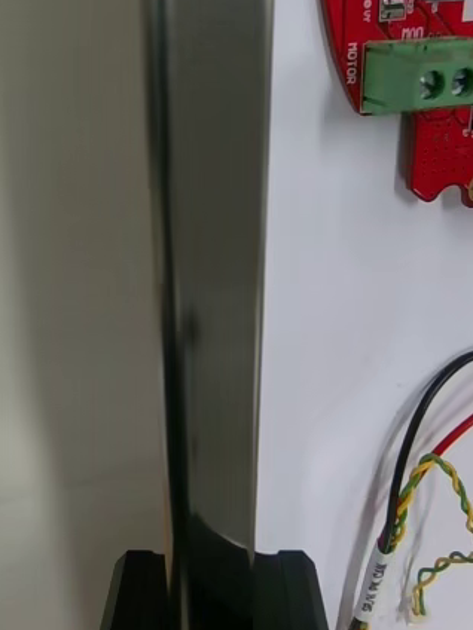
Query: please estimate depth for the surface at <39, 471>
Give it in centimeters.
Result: 11.7 cm
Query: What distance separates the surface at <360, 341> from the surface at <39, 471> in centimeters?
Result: 7.5 cm
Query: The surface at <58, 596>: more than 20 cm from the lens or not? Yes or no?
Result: no
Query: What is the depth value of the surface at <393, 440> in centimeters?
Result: 15.9 cm
